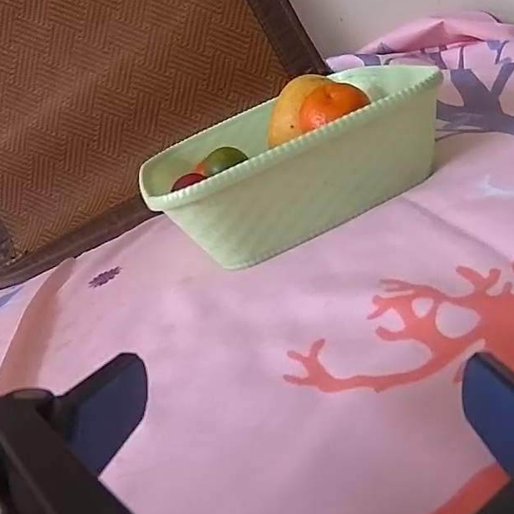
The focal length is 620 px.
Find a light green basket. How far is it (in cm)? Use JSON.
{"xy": [304, 187], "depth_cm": 31.1}
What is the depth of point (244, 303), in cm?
28.8
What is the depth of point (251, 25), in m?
0.567
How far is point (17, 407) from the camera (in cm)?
8.8
